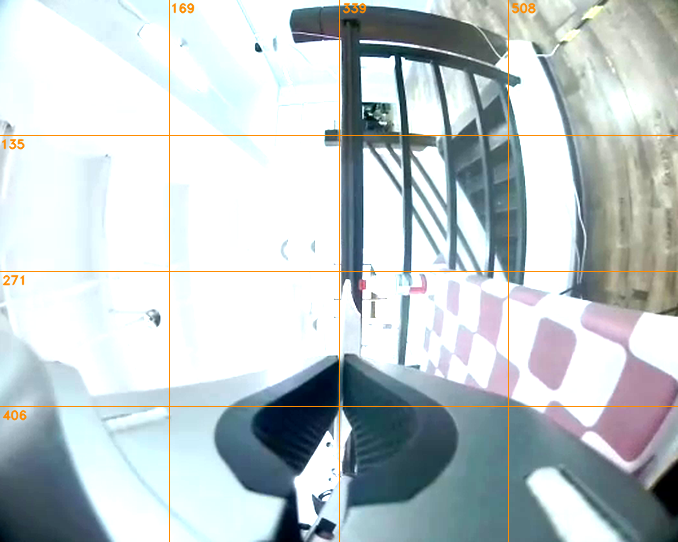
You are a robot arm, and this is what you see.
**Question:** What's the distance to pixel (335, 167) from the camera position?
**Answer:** 129.8 in

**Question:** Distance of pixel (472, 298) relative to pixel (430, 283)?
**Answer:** 7.8 in

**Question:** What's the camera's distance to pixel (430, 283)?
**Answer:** 22.7 in

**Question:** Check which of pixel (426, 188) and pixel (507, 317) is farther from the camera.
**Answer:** pixel (426, 188)

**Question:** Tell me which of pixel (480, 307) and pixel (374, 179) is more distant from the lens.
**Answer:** pixel (374, 179)

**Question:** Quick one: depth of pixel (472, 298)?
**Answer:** 15.0 in

